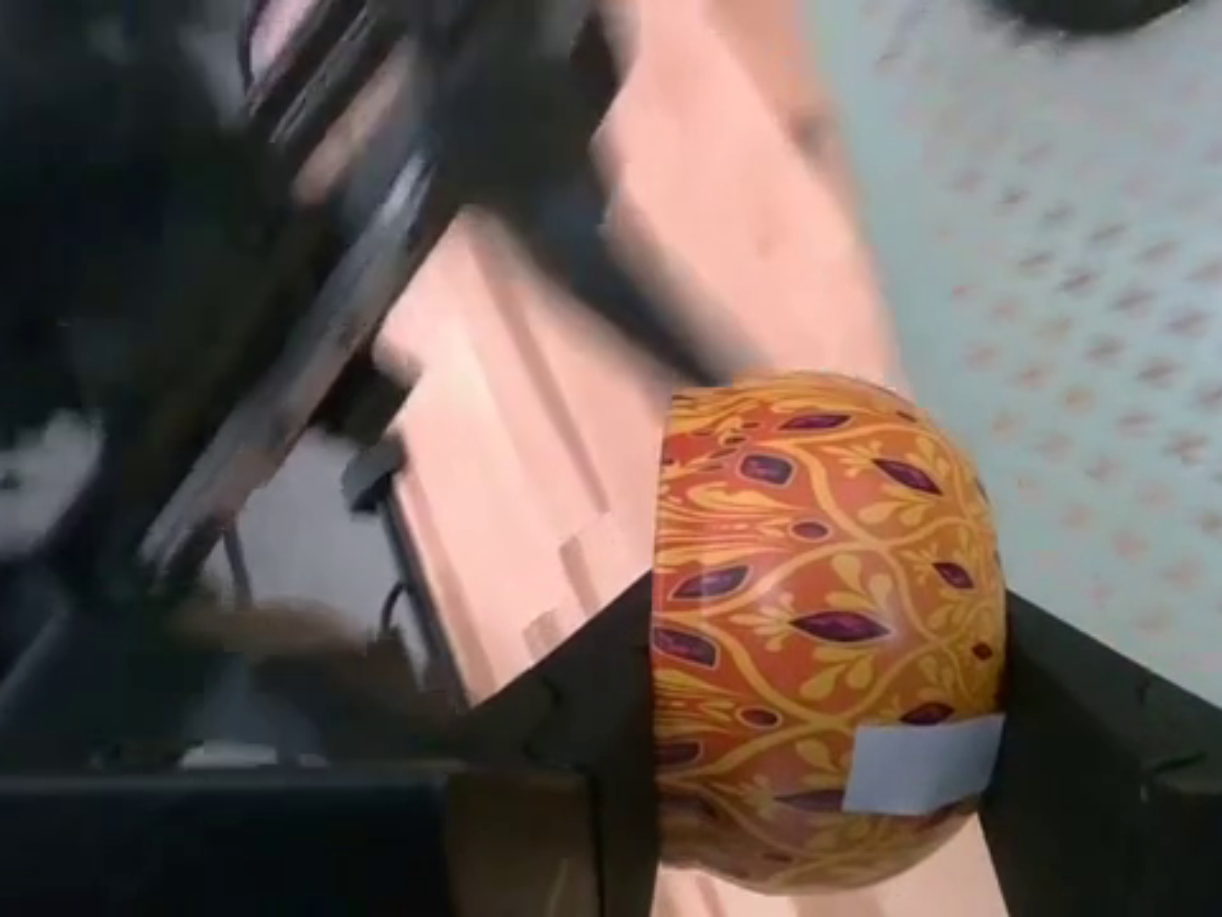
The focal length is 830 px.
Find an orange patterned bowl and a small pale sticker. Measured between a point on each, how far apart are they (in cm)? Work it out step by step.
Orange patterned bowl: at (826, 556), depth ≈ 7.8 cm
Small pale sticker: at (922, 765), depth ≈ 7.8 cm
Difference in the image plane ≈ 2.2 cm
Depth difference = 7.8 - 7.8 = 0.0 cm
Straight-line distance = √(difference in the image plane² + depth difference²) = √(2.2² + 0.0²) = 2.2 cm
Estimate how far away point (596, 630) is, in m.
0.083
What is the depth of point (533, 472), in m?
0.460
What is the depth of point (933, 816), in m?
0.081
